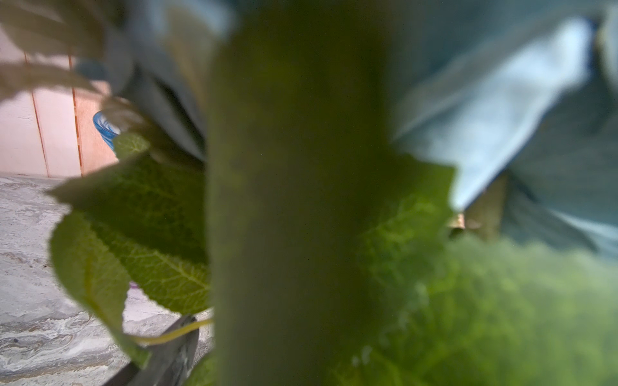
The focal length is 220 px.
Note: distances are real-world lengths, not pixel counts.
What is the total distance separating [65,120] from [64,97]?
4.1 centimetres

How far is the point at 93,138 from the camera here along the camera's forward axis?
0.444 m

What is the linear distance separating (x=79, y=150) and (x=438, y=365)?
64.2 centimetres

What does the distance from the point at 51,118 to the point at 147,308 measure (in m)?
0.391

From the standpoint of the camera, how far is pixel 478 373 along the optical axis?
0.051 m

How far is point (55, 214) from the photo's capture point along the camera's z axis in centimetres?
36.4

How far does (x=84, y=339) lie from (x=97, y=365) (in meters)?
0.037

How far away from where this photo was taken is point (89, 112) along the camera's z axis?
0.422 meters

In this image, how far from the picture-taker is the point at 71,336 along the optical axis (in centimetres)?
25.1

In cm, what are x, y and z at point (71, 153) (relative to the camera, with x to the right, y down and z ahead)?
(-47.1, -8.7, 44.0)

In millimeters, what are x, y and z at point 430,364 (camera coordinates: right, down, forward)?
(32, 38, 53)

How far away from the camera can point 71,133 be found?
424 mm

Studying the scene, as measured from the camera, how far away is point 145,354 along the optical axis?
0.232 ft

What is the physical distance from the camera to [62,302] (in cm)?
27.3
